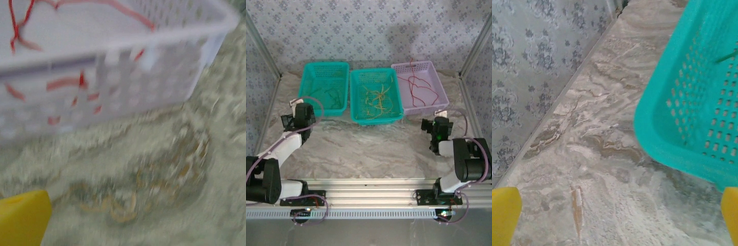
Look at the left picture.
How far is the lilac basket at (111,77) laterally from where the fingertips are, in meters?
0.02 meters to the left
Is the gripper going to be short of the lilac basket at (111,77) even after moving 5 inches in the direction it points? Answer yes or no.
no
